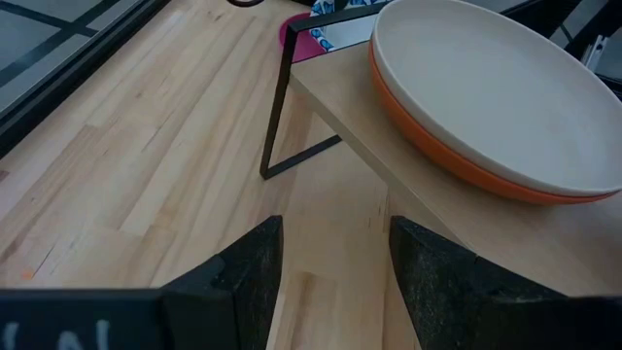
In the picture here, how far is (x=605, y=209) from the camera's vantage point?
0.730ft

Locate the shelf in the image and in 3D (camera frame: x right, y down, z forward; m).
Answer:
[466, 208], at (0.095, 0.018, 0.193)

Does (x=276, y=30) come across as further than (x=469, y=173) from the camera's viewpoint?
Yes

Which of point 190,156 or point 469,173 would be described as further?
point 190,156

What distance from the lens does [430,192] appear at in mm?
194

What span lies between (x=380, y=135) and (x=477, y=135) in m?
0.065

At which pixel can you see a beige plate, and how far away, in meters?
(486, 88), 0.244 meters

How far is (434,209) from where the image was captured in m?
0.188

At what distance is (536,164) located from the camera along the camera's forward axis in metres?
0.203

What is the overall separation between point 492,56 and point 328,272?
241mm

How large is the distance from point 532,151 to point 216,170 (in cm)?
28.7

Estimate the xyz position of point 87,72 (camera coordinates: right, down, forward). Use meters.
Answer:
(-0.275, -0.130, 0.379)

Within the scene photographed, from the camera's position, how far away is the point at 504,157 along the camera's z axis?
202 mm

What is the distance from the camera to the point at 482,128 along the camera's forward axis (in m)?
0.216

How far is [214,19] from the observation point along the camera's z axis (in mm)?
518

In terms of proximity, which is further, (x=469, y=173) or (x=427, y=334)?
(x=469, y=173)

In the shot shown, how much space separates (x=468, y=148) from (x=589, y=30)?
65.1cm

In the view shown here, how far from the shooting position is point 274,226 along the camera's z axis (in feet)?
0.312

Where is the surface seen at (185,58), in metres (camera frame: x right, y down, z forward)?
(-0.181, -0.169, 0.441)
